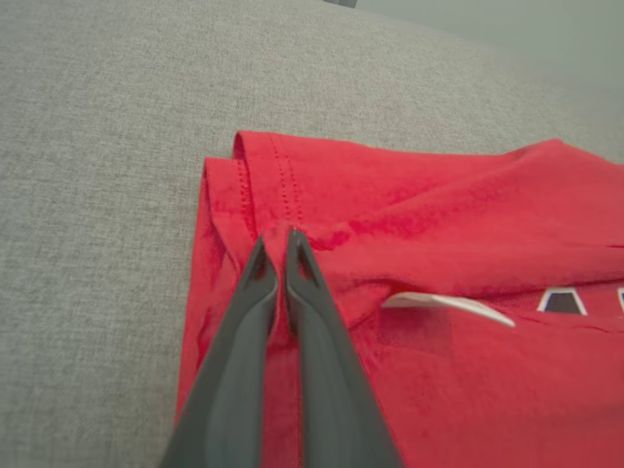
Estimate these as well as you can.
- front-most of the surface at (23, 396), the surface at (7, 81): the surface at (23, 396)
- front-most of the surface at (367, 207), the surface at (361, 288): the surface at (361, 288)
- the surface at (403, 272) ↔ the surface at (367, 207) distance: 0.031 meters
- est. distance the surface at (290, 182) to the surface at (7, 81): 0.146 meters
